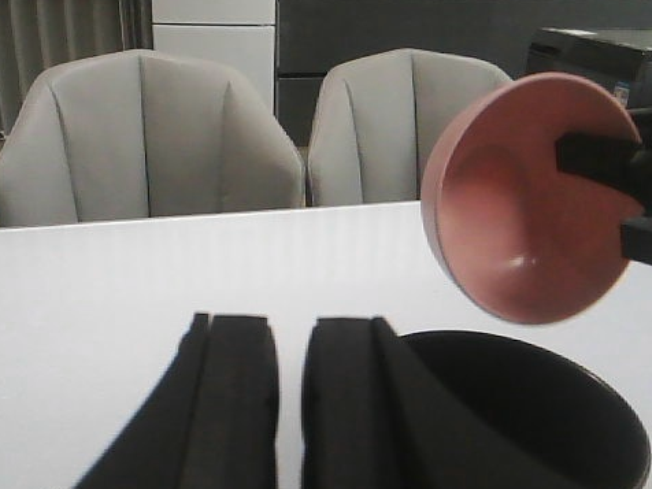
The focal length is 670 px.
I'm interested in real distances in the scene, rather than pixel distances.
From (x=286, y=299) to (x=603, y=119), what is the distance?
39.6 centimetres

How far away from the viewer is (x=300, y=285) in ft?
2.368

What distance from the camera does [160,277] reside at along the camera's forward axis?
0.724 meters

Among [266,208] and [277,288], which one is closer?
[277,288]

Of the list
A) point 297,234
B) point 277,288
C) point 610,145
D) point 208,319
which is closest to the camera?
point 208,319

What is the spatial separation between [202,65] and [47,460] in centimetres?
81.2

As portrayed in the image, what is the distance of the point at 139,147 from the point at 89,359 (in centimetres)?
60.0

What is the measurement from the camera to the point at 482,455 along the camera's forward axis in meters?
0.077

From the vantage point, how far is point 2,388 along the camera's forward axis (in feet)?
1.776

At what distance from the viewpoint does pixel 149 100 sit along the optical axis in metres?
1.111

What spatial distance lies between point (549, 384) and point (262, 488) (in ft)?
1.322

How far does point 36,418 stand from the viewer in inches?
20.05

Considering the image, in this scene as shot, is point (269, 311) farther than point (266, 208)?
No

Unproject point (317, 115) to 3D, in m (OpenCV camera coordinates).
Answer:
(-0.015, -0.226, 1.167)

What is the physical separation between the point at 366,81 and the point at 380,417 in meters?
1.159

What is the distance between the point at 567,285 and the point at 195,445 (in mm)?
341

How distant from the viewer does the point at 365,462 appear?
0.086 m

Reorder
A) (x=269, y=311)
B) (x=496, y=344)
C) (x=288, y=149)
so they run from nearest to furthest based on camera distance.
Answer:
(x=496, y=344)
(x=269, y=311)
(x=288, y=149)

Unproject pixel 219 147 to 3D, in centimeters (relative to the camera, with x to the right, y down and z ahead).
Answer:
(-17.9, -16.4, 111.8)

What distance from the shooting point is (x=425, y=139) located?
4.125ft

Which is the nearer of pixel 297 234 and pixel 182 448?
pixel 182 448

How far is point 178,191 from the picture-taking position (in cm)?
113.2

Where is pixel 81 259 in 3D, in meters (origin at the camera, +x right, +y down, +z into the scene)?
(-0.278, 0.017, 0.755)
